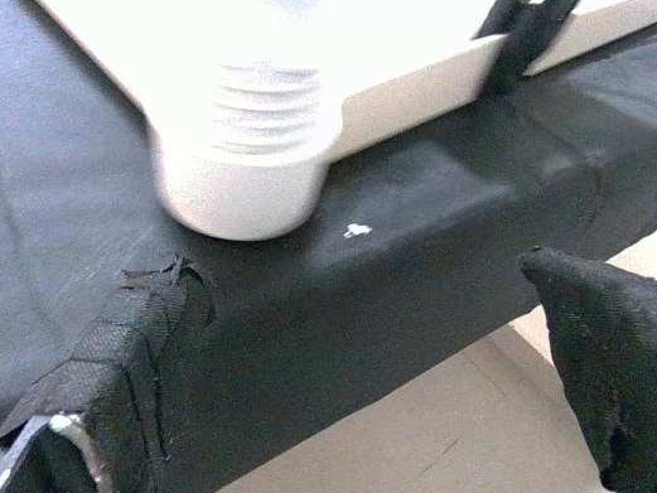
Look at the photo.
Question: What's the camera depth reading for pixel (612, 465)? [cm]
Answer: 7.7 cm

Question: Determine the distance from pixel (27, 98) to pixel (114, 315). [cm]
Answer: 17.8 cm

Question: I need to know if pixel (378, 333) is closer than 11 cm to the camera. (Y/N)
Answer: N

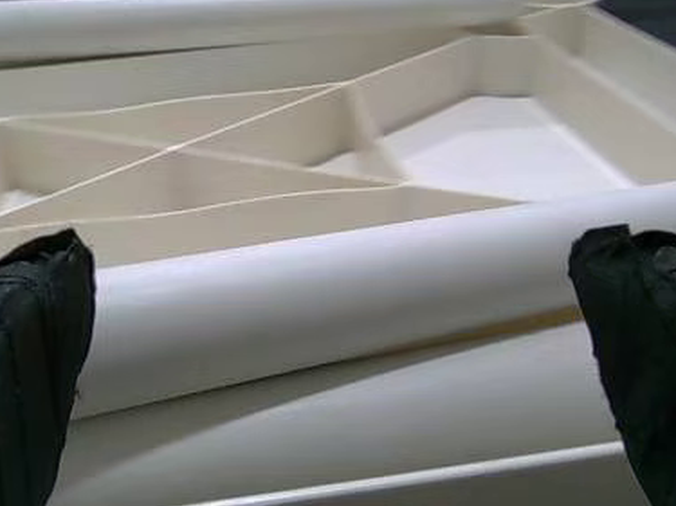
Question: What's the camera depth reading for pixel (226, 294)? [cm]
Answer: 16.2 cm

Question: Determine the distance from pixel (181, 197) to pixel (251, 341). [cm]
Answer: 14.1 cm

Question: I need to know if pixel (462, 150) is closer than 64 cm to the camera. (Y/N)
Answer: Y

